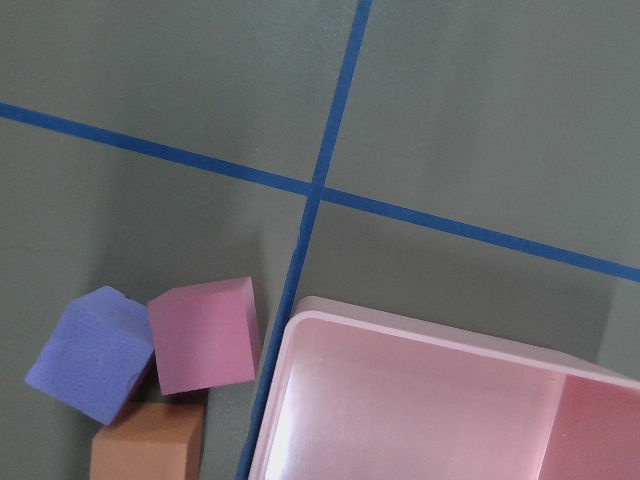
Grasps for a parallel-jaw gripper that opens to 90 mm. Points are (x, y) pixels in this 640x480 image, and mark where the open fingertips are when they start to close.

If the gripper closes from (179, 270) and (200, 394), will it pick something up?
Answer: Yes

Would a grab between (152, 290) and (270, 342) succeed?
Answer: Yes

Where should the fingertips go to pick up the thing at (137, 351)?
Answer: [[160, 395], [161, 272]]

